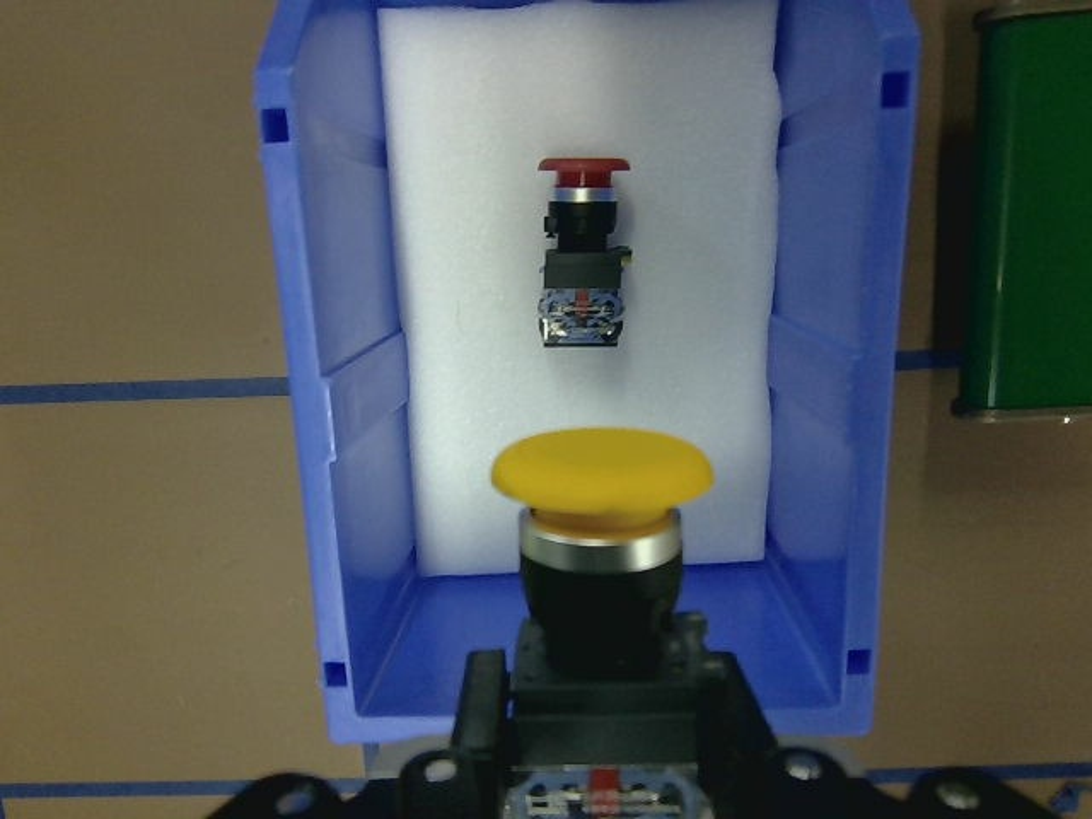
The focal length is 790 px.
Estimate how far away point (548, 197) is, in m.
0.353
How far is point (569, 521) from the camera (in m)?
0.137
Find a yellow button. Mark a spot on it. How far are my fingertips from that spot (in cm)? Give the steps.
Where the fingertips would meet: at (611, 696), depth ≈ 16.0 cm
Yellow button: at (589, 482), depth ≈ 13.7 cm
Ahead = object depth - fingertip depth = 13.7 - 16.0 = -2.3 cm
Right of the fingertips ≈ -0.6 cm
Down from the fingertips ≈ -4.6 cm
Distance = sqrt(ahead^2 + right^2 + down^2) = sqrt((-2.3)^2 + (-0.6)^2 + (-4.6)^2) = 5.2 cm
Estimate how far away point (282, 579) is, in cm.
43.5
